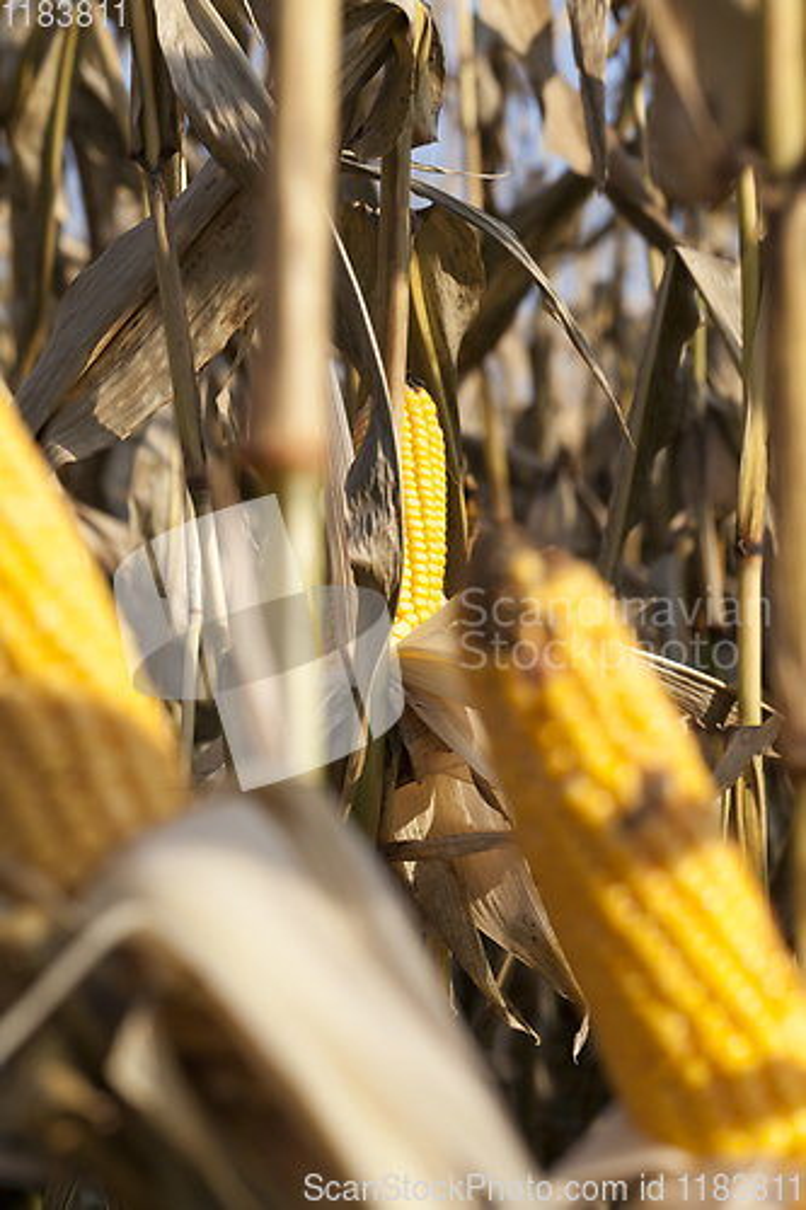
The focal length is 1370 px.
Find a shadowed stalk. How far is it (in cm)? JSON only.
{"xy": [751, 540], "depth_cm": 89.2}
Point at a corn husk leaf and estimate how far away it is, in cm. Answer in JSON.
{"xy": [296, 964], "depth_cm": 45.5}
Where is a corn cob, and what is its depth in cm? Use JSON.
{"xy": [419, 509], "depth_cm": 88.6}
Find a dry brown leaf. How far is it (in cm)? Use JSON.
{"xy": [112, 298], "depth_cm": 84.2}
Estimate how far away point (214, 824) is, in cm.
47.4
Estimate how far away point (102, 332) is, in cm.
83.8
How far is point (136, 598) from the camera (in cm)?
110.0
